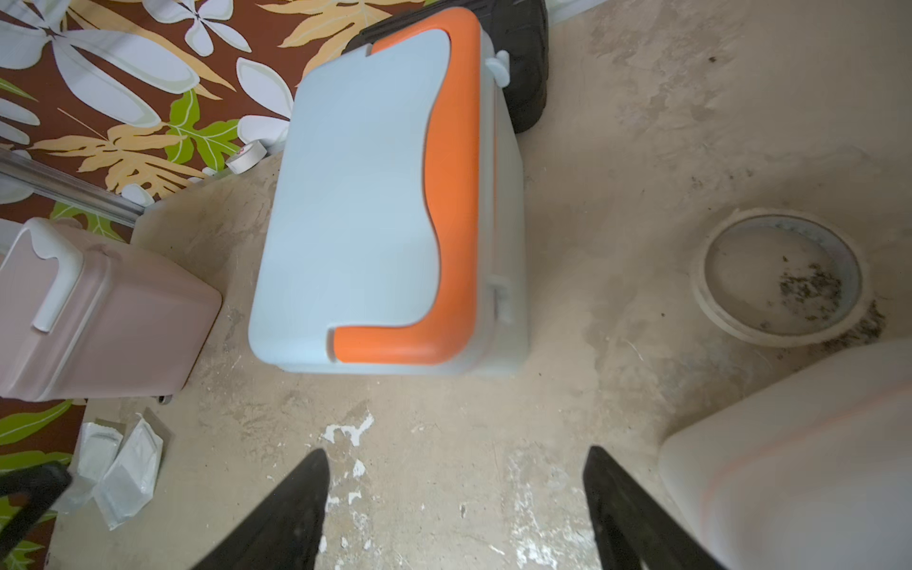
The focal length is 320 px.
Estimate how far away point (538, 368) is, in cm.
27.4
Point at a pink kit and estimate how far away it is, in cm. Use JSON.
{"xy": [98, 321], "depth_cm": 34.9}
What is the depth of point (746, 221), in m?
0.234
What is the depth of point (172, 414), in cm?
44.6
